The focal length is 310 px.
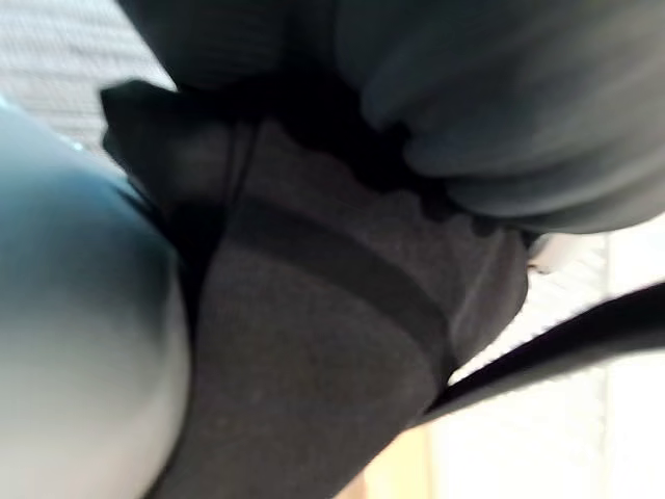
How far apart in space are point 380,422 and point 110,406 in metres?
0.056

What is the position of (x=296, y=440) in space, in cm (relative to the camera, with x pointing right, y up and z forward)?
(-1.0, -4.1, 7.1)

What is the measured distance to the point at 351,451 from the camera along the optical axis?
7.7 cm

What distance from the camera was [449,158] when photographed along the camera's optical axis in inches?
2.47

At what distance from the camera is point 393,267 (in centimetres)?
7.0

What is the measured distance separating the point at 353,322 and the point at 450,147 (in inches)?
1.61

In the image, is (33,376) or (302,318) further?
(302,318)

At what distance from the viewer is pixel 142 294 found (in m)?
0.060

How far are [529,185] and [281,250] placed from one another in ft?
0.172

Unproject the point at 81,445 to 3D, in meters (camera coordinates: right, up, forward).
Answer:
(-0.043, -0.031, 0.052)

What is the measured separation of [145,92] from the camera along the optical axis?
0.221 ft

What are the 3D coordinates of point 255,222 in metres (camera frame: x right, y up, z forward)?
(-0.018, 0.008, 0.065)

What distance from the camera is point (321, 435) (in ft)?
0.238

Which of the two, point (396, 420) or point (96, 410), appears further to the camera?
point (396, 420)

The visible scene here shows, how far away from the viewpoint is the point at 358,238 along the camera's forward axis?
6.9cm

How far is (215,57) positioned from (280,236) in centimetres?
3.7

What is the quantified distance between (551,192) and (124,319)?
3.37 inches

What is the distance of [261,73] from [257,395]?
0.067 meters

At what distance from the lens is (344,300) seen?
0.068 metres

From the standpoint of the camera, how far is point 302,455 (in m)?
0.073
